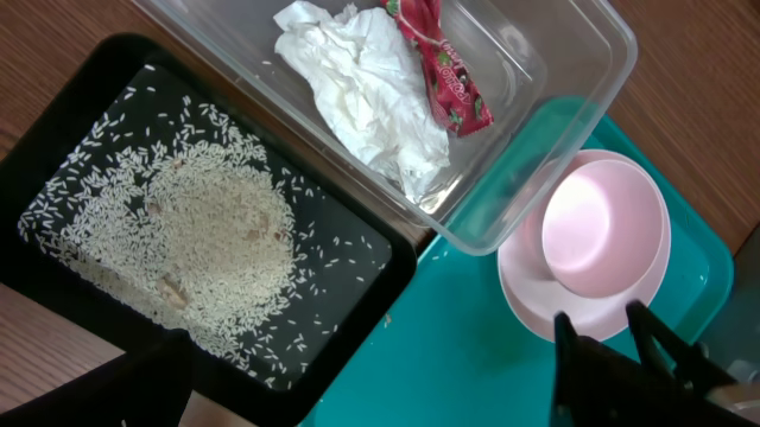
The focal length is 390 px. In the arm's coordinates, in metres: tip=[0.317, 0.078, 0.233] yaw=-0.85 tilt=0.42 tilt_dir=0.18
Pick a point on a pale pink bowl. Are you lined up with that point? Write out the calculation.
Pale pink bowl: pixel (602, 217)
Where the gripper would land: (317, 227)
Error right in the image ≈ 0.276 m
Error up in the image ≈ 0.005 m
Image right, in the arm's axes = (cos(yaw), sin(yaw)) = (cos(-0.85), sin(-0.85)) = (0.660, -0.751)
Image up, in the arm's axes = (-sin(yaw), cos(yaw)) = (0.751, 0.660)
Move = error right * image right + error up * image up = 0.276 * (0.660, -0.751) + 0.005 * (0.751, 0.660) = (0.186, -0.204) m
Target = tip + move = (0.317, 0.078) + (0.186, -0.204) = (0.503, -0.126) m
Distance to move = sqrt(0.186^2 + (-0.204)^2) = 0.276 m
Lined up (within 0.02 m)? 0.276 >= 0.02, so no
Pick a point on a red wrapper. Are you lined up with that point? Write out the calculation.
Red wrapper: pixel (463, 116)
Where the gripper would land: (317, 227)
Error right in the image ≈ 0.105 m
Error up in the image ≈ 0.089 m
Image right, in the arm's axes = (cos(yaw), sin(yaw)) = (cos(-0.85), sin(-0.85)) = (0.660, -0.751)
Image up, in the arm's axes = (-sin(yaw), cos(yaw)) = (0.751, 0.660)
Move = error right * image right + error up * image up = 0.105 * (0.660, -0.751) + 0.089 * (0.751, 0.660) = (0.136, -0.020) m
Target = tip + move = (0.317, 0.078) + (0.136, -0.020) = (0.453, 0.058) m
Distance to move = sqrt(0.136^2 + (-0.020)^2) = 0.137 m
Lined up (within 0.02 m)? 0.137 >= 0.02, so no
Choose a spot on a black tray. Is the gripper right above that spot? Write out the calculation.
Black tray: pixel (32, 273)
Where the gripper would land: (317, 227)
Error right in the image ≈ -0.211 m
Error up in the image ≈ -0.031 m
Image right, in the arm's axes = (cos(yaw), sin(yaw)) = (cos(-0.85), sin(-0.85)) = (0.660, -0.751)
Image up, in the arm's axes = (-sin(yaw), cos(yaw)) = (0.751, 0.660)
Move = error right * image right + error up * image up = -0.211 * (0.660, -0.751) + (-0.031) * (0.751, 0.660) = (-0.163, 0.138) m
Target = tip + move = (0.317, 0.078) + (-0.163, 0.138) = (0.154, 0.216) m
Distance to move = sqrt((-0.163)^2 + 0.138^2) = 0.214 m
Lined up (within 0.02 m)? 0.214 >= 0.02, so no
